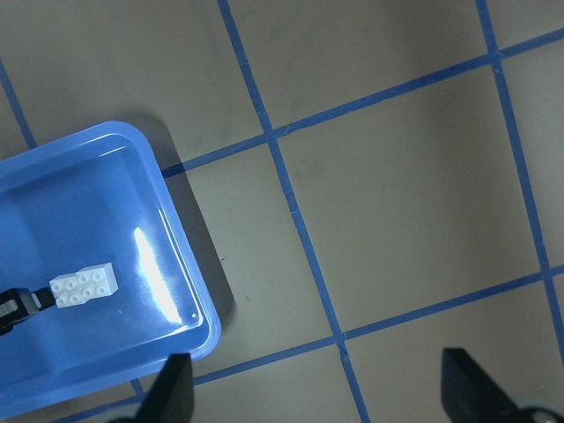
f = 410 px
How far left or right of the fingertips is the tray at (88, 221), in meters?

left: 0.228 meters

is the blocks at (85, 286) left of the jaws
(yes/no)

yes

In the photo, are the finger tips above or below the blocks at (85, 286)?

below

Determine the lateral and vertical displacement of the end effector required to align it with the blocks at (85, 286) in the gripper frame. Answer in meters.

left: 0.229 meters; down: 0.055 meters

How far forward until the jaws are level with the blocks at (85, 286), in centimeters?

28.0 centimeters

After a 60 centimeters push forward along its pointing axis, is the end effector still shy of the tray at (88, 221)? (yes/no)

no

